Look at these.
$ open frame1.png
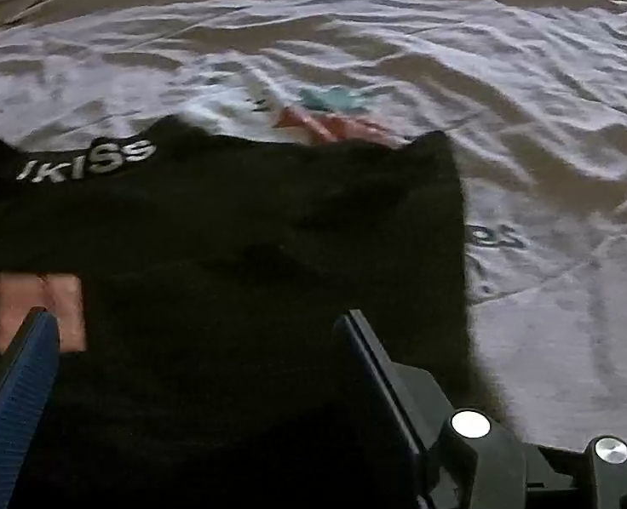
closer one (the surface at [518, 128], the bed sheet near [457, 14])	the surface at [518, 128]
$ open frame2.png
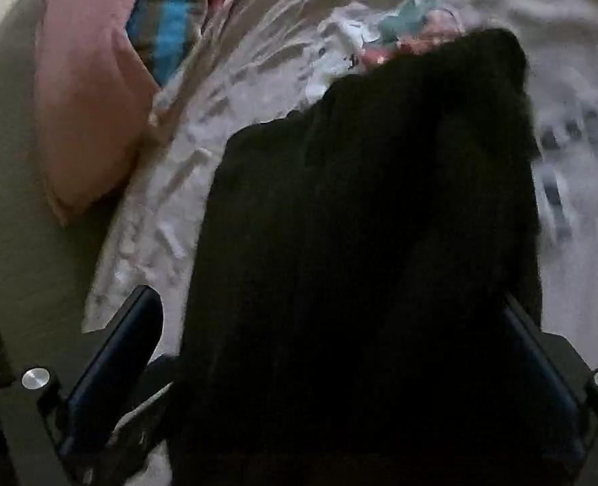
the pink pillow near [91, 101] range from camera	67.6 centimetres
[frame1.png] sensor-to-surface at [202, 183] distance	29.2 centimetres
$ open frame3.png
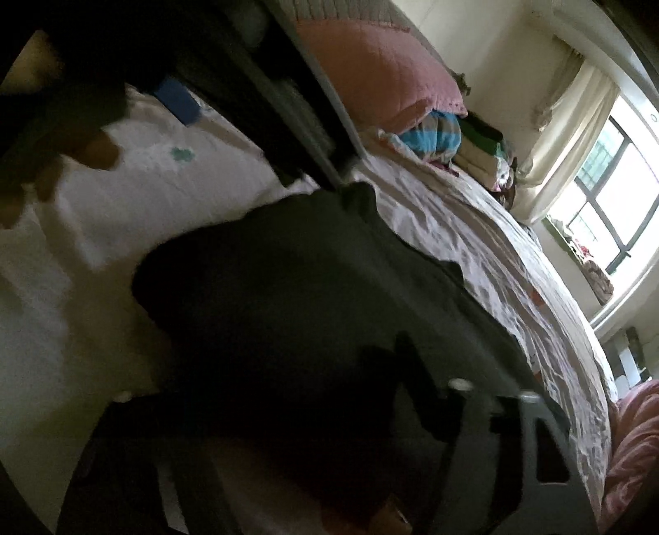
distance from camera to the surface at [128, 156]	15.6 centimetres
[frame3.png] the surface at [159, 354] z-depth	8.7 centimetres
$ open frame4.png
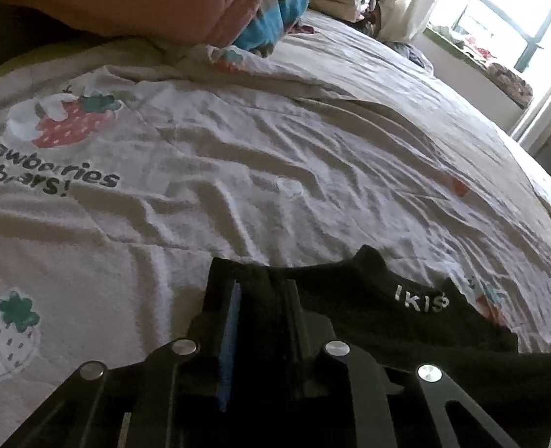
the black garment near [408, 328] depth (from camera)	25.6 centimetres
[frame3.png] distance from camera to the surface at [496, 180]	129.2 centimetres
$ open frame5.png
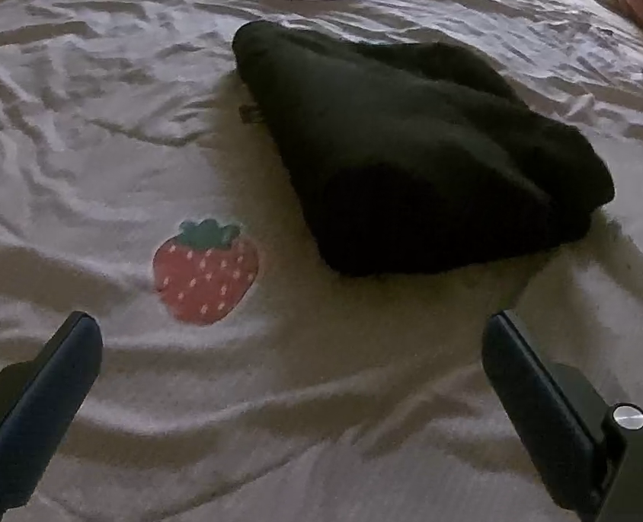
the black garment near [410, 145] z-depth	23.8 centimetres
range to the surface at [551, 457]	7.8 centimetres
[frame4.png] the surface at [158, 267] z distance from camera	21.4 centimetres
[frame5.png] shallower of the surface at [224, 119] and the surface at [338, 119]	the surface at [338, 119]
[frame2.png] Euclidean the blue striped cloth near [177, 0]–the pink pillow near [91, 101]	25.9 centimetres
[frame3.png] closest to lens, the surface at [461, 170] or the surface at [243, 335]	the surface at [243, 335]
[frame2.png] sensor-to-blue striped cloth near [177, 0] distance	68.2 centimetres
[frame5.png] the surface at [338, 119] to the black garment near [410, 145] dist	4.5 centimetres
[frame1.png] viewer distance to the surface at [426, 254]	23.9 centimetres
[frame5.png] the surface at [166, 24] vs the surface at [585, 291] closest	the surface at [585, 291]
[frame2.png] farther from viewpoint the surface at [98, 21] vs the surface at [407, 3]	the surface at [98, 21]
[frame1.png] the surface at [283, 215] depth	27.0 centimetres
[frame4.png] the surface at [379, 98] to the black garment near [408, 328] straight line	56.9 centimetres
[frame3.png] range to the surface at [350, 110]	46.8 centimetres
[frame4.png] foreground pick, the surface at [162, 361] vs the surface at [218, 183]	the surface at [162, 361]
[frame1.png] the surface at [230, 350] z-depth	21.8 centimetres
